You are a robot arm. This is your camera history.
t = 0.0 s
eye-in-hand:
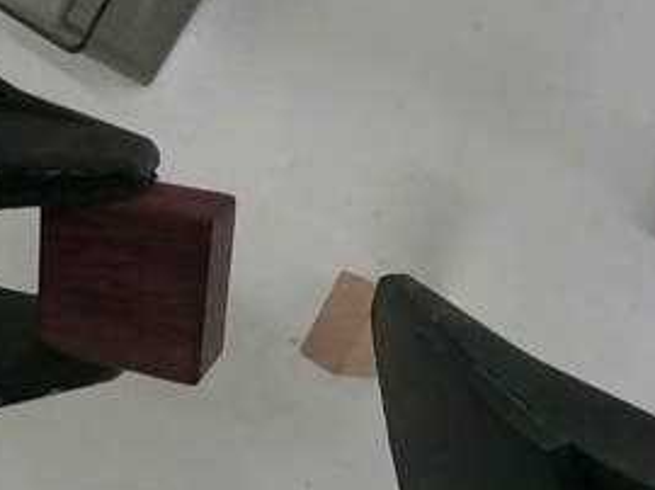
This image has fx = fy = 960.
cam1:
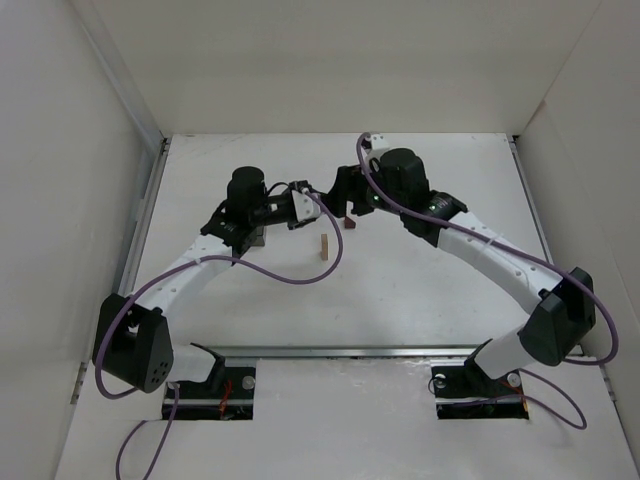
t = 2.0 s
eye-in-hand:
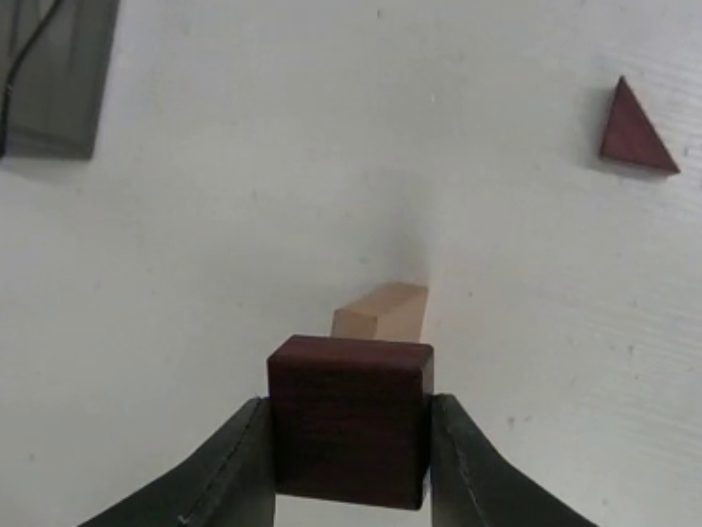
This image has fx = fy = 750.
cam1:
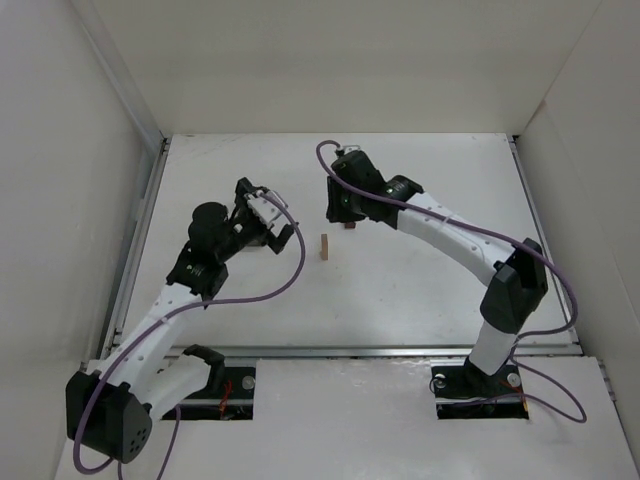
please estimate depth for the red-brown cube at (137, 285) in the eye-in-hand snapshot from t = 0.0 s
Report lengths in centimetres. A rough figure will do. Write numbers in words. fifteen centimetres
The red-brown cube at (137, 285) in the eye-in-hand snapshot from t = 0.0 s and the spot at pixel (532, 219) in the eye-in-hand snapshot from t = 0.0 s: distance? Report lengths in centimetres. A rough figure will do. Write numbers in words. twenty-five centimetres
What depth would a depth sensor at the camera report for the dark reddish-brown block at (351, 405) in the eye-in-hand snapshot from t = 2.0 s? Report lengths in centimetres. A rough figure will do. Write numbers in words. fourteen centimetres
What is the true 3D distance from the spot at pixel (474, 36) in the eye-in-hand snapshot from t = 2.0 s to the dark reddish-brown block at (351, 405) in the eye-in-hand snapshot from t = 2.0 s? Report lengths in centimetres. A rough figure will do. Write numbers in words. twenty-one centimetres
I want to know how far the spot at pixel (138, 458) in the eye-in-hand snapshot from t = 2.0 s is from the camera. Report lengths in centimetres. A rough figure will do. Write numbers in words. thirty-six centimetres
